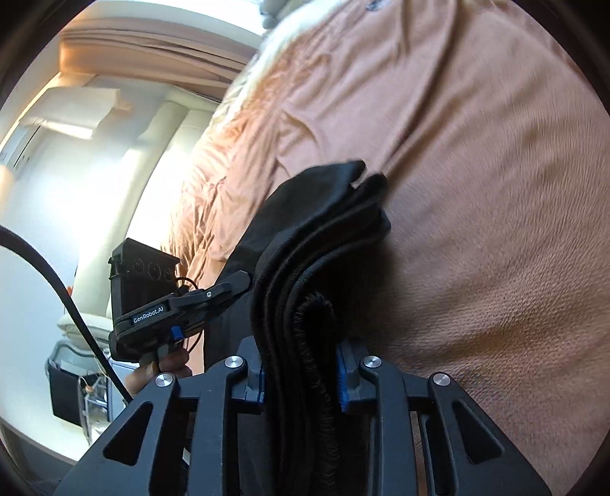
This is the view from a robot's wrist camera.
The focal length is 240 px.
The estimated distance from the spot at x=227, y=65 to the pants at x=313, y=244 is 1507mm.
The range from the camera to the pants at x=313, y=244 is 88mm.
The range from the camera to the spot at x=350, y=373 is 72mm.
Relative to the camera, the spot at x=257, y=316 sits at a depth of 80mm.
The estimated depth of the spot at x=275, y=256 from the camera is 83mm.
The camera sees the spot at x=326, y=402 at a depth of 77mm.
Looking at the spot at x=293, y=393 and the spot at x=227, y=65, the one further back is the spot at x=227, y=65.
